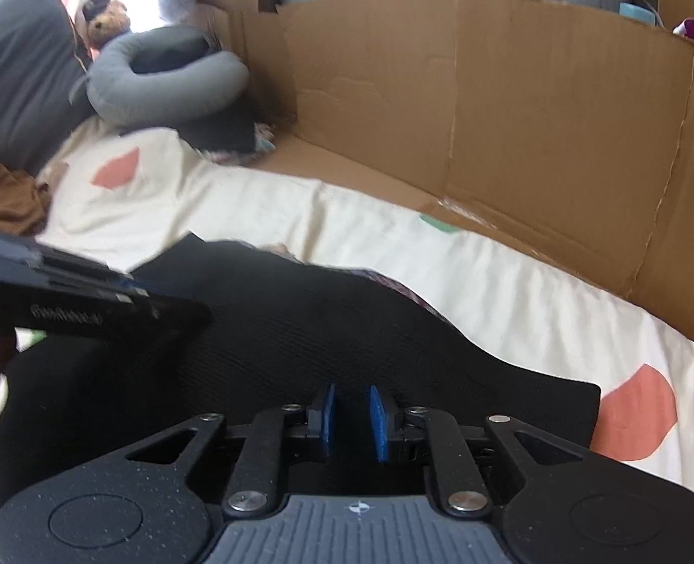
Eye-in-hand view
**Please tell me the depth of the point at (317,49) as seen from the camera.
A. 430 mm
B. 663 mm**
A

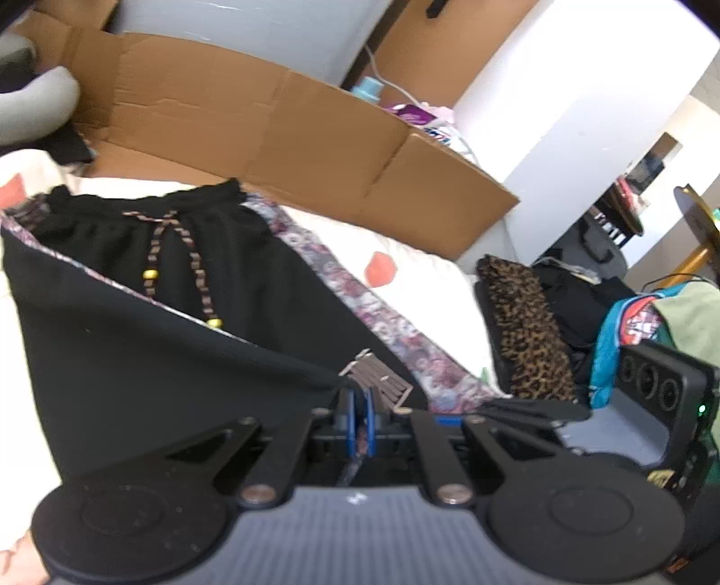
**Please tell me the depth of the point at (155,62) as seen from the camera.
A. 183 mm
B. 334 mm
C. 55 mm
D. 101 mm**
B

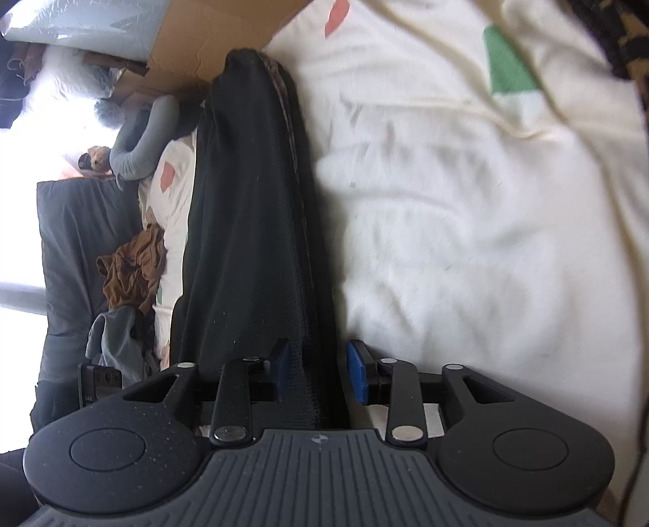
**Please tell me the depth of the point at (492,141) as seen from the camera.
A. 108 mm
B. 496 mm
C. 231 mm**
A

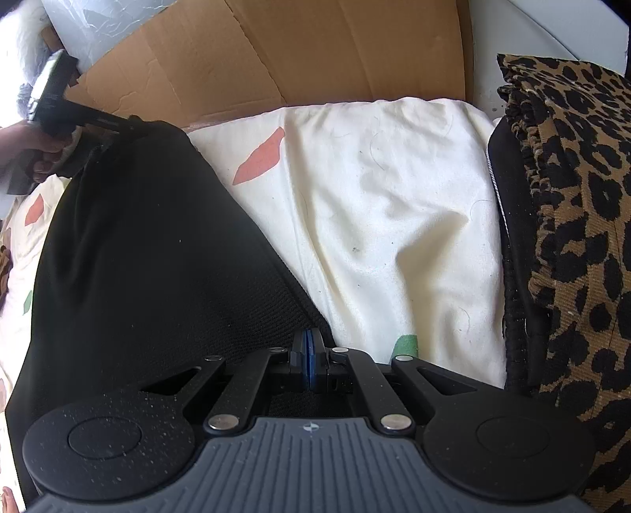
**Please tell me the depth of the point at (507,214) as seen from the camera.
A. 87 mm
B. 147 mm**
B

